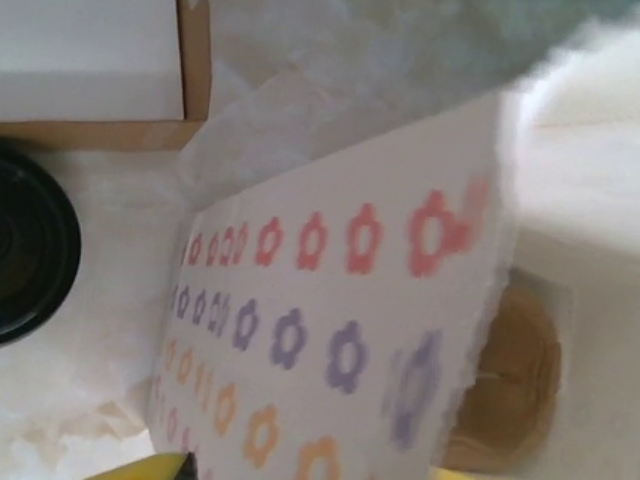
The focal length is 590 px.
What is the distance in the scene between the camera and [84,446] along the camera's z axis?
0.281 meters

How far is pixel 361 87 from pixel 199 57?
0.383 ft

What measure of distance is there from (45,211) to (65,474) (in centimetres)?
13.1

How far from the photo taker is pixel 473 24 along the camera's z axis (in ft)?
1.316

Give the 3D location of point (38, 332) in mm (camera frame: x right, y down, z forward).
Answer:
(-138, 45, 277)

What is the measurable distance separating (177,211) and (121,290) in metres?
0.051

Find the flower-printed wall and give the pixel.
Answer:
(320, 356)

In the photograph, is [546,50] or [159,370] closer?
[159,370]

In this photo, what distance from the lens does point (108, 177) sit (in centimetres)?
29.7

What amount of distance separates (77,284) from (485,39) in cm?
30.2

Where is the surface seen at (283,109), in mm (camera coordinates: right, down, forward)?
(-21, -74, 340)

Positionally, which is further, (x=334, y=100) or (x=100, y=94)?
(x=334, y=100)

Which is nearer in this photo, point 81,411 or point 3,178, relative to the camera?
point 3,178

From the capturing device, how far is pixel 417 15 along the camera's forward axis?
38.3cm

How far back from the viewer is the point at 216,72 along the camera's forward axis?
325mm

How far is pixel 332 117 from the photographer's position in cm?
35.3

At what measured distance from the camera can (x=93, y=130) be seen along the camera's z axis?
256 mm

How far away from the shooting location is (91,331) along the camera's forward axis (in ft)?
0.944
